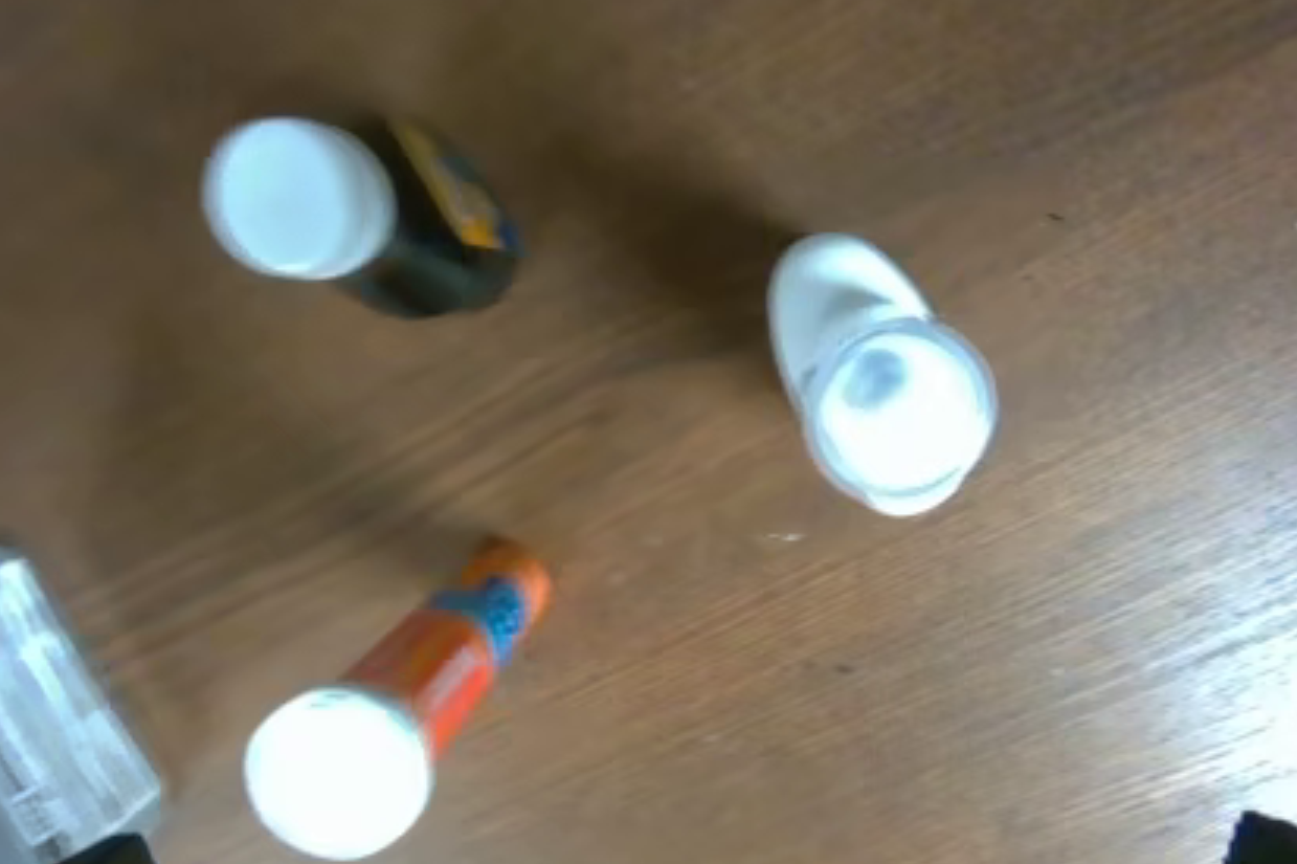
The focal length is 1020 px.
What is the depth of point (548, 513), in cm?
32.2
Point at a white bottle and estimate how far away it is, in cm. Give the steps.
Location: (884, 369)
Endpoints: (804, 434), (932, 312)
Apparent size = √((932 - 804)² + (434 - 312)²) = 177 px
Real size ≈ 2.8 cm
Depth = focal length × real size / apparent size = 1020 × 2.8 / 177 = 16.1 cm
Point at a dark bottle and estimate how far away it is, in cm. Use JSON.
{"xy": [353, 205], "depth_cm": 19.9}
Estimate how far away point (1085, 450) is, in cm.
30.0
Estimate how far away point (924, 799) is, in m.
0.33
